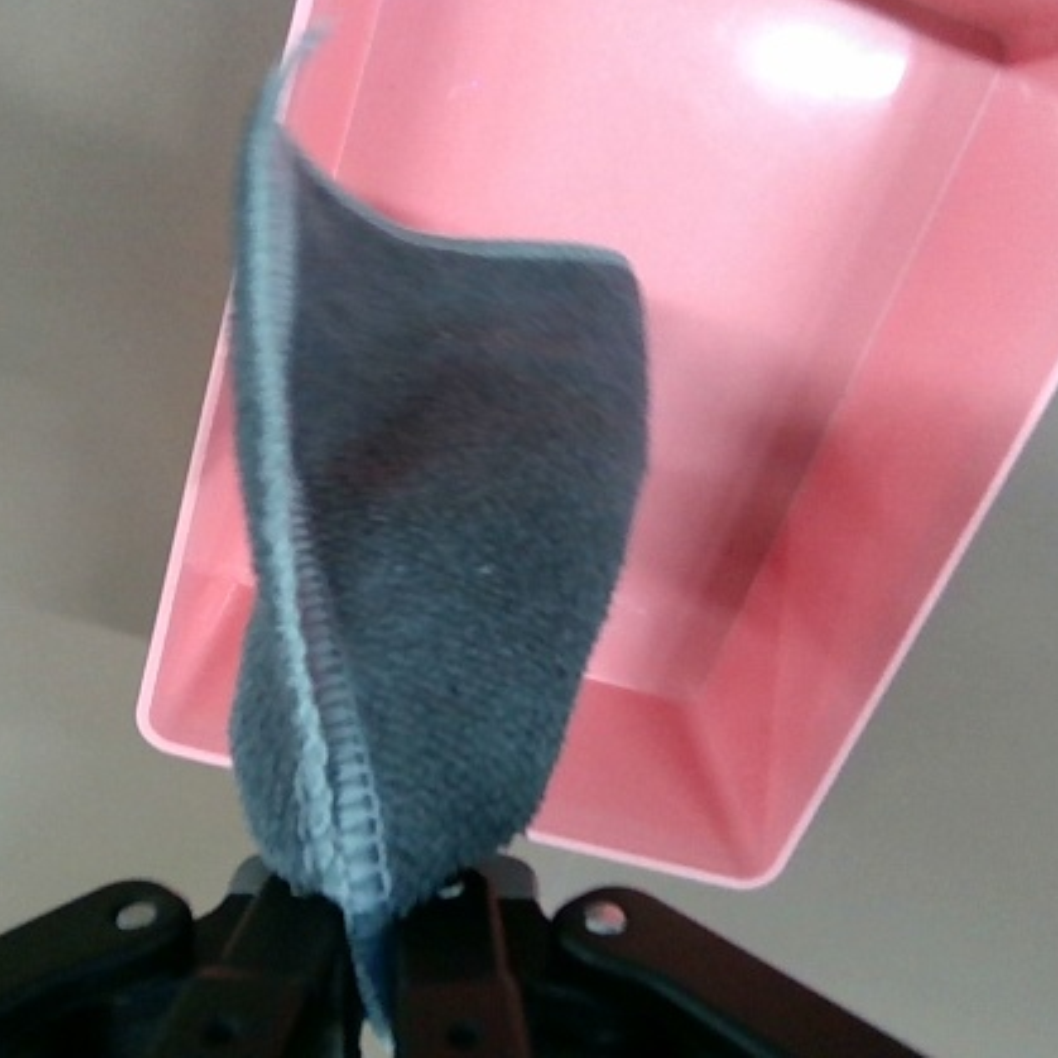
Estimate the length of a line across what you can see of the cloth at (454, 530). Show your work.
Actual size ≈ 6.2 cm
Opposite edges: (249, 529), (631, 531)
Apparent size = √((631 - 249)² + (531 - 529)²) = 382 px
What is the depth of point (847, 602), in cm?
36.2
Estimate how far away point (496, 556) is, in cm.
14.6
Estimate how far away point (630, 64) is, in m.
0.346
